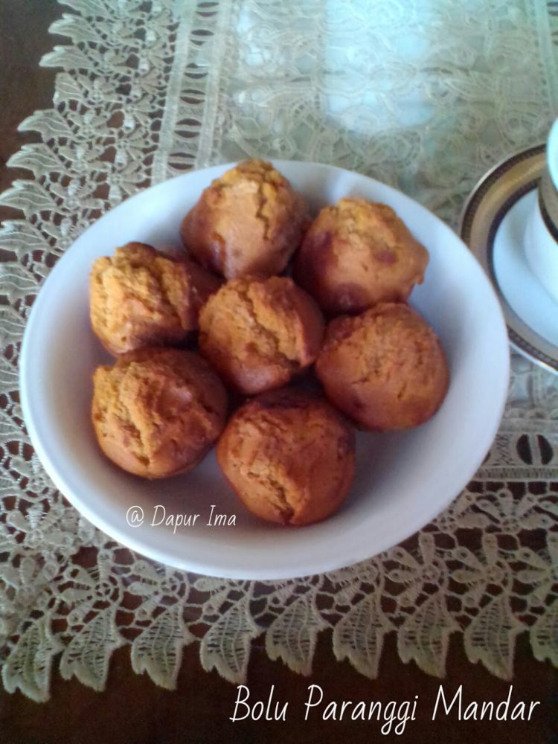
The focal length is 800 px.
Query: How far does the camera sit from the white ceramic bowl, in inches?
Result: 14.3 inches
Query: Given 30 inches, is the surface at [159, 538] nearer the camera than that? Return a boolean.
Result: True
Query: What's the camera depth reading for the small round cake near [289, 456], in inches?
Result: 12.8 inches
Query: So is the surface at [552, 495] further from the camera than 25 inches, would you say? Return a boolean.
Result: False
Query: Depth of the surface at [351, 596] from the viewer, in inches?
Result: 13.6 inches
